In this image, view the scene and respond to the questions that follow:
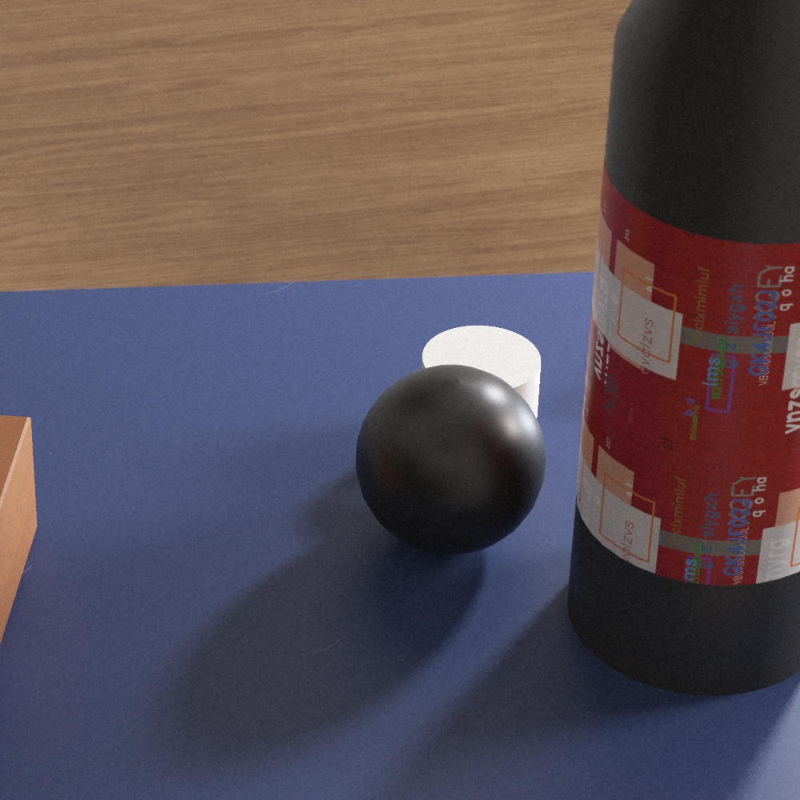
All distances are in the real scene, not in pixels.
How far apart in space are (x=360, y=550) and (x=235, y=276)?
2779 mm

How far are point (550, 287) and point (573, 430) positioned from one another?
3.34 inches

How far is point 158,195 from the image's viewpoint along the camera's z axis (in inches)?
147.71

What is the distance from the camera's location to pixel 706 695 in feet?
2.541

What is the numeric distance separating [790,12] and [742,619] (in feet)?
0.599

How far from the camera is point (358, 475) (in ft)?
2.657

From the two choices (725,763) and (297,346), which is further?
(297,346)

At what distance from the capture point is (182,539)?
2.710 ft

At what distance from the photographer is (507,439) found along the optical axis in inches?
31.23

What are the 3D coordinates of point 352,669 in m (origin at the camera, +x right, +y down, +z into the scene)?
(-0.014, 0.077, 0.779)

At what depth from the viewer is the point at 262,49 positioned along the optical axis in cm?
411.3

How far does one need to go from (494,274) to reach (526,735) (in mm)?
2867

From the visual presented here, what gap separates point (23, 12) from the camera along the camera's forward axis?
4188mm

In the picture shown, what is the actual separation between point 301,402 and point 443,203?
2.884 m

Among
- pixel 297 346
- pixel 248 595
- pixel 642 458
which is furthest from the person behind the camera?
pixel 297 346

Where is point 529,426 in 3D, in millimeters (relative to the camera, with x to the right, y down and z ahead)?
(38, 8, 802)

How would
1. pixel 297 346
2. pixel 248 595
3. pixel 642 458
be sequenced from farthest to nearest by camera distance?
pixel 297 346, pixel 248 595, pixel 642 458

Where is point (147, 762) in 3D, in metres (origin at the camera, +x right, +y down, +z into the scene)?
(-0.069, 0.099, 0.745)

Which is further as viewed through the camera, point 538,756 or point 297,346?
point 297,346

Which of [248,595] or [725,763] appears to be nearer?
[725,763]

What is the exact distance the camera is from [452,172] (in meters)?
3.828

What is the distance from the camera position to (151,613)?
79.7cm

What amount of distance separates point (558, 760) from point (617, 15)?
11.710 feet
